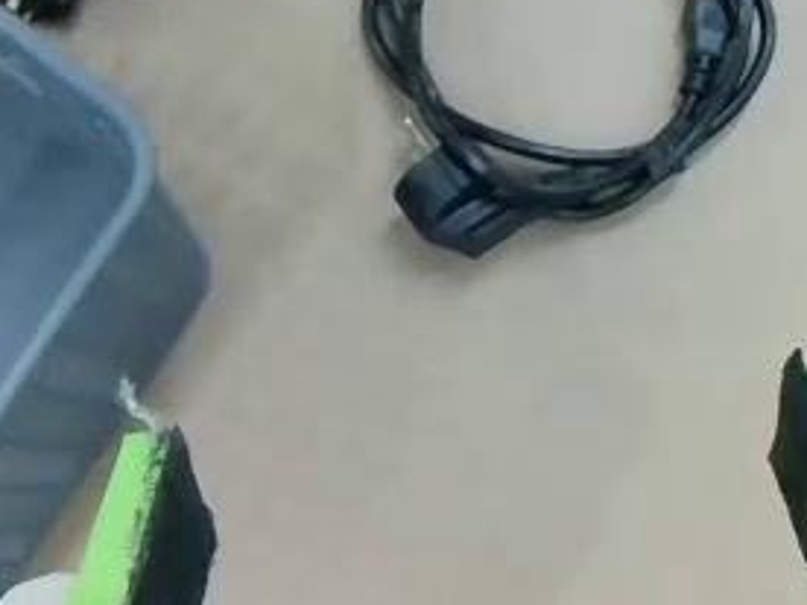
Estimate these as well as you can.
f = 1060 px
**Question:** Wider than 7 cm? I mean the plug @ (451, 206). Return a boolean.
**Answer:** false

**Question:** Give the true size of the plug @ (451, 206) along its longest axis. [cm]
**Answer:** 4.2 cm

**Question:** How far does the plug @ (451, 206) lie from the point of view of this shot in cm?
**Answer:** 36.9 cm

